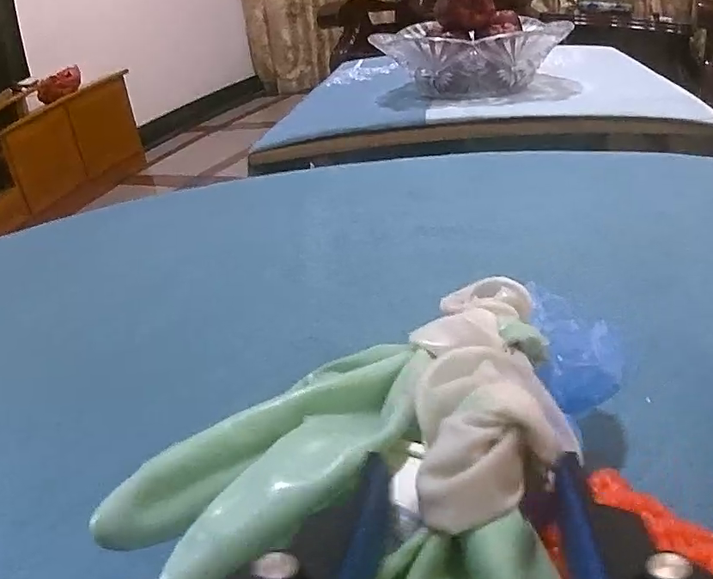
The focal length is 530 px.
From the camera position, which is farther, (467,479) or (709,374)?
(709,374)

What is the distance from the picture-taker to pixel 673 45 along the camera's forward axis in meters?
1.618

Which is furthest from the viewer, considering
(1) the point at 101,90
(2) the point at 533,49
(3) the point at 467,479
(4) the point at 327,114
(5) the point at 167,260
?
(1) the point at 101,90

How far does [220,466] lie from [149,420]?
0.131 metres

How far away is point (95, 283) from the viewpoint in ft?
1.311

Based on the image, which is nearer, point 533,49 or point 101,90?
point 533,49

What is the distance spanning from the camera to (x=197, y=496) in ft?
0.439

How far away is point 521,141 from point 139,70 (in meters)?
3.228

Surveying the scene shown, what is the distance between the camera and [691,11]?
1893 millimetres

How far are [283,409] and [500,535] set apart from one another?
0.075 meters

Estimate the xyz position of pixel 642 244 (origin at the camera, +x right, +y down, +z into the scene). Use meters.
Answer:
(0.172, -0.031, 0.288)

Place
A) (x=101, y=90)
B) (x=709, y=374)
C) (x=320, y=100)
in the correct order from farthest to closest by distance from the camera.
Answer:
(x=101, y=90), (x=320, y=100), (x=709, y=374)

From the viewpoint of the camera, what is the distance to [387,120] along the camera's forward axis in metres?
0.582

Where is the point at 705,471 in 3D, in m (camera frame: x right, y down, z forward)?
(0.126, 0.066, 0.154)

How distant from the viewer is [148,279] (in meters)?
0.379

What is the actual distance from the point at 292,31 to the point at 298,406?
12.424ft

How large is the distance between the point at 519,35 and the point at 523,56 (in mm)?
48

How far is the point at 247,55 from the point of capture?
373.6 centimetres

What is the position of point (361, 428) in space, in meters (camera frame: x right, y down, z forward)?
(0.001, 0.037, 0.137)

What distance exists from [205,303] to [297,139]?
12.99 inches

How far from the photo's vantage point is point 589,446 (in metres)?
0.180

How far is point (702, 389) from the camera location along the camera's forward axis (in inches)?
7.33

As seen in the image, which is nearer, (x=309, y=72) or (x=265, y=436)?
(x=265, y=436)
